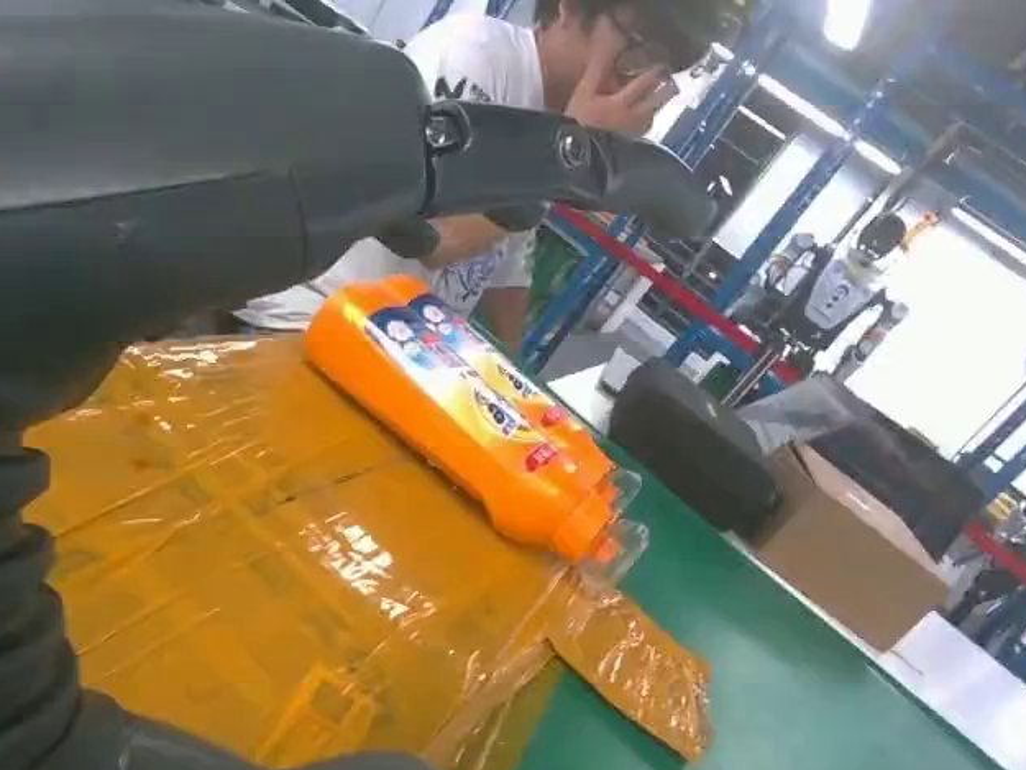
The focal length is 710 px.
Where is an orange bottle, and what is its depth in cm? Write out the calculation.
Location: (373, 345)
Edge pixels: (317, 313), (636, 556)
Span in the image = √((636 - 317)² + (556 - 313)²) = 401 px
True span ≈ 29.7 cm
Depth = focal length × true span / span in the image = 710 × 29.7 / 401 = 52.6 cm
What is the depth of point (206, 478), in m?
0.37
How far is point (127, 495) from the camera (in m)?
0.33
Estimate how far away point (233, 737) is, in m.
0.27
